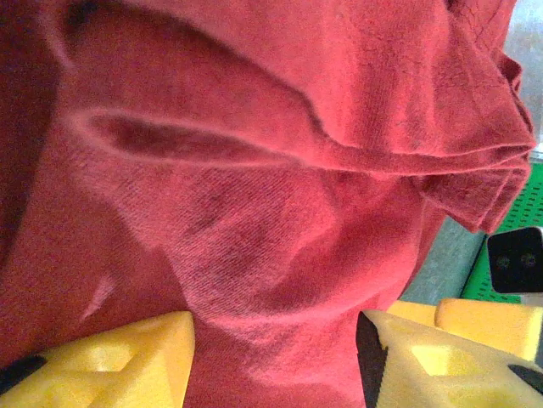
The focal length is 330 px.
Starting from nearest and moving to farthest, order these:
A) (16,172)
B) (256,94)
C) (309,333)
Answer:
(16,172), (256,94), (309,333)

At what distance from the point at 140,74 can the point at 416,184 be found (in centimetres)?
14.2

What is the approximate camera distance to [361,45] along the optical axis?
0.107 metres

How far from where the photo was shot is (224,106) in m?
0.081

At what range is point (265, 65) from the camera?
85 mm

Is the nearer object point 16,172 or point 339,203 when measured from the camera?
point 16,172

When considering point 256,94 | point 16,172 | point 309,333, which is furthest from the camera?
point 309,333

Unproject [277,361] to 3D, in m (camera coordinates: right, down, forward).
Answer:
(0.004, 0.057, 0.120)

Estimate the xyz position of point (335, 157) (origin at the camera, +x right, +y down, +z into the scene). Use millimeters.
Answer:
(23, -16, 113)

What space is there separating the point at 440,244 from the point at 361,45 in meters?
0.236

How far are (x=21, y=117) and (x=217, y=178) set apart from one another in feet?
0.146

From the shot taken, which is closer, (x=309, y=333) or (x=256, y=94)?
(x=256, y=94)

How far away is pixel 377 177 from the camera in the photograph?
14.1 centimetres

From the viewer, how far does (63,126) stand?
0.217 ft

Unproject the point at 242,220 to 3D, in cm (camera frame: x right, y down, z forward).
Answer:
(-0.7, 0.5, 9.7)

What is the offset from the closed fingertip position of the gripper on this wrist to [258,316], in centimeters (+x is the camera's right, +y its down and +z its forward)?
(-0.4, 0.0, 1.1)

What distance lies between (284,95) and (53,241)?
2.62 inches

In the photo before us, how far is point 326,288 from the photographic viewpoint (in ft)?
0.390

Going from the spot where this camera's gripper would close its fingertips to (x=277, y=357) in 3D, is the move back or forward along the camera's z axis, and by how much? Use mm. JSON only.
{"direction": "forward", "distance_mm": 25}

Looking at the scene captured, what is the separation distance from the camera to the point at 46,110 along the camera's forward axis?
0.065m

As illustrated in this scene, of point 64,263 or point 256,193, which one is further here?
point 256,193

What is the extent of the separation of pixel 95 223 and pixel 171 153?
2.3 centimetres

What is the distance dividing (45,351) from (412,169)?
0.440ft

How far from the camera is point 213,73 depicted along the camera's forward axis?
0.079 m

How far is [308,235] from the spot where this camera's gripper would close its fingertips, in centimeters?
3.4

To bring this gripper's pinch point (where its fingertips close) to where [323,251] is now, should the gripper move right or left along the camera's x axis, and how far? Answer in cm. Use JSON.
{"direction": "right", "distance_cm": 2.0}

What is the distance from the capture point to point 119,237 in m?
0.079
